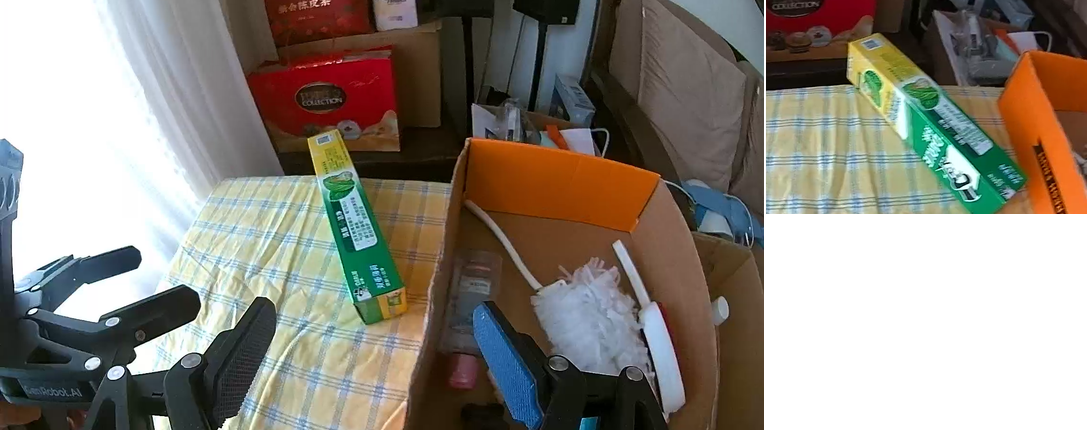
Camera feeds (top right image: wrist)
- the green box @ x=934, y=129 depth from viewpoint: 10.4 inches
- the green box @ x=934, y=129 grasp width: 2.5 inches
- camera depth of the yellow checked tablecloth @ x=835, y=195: 10.5 inches
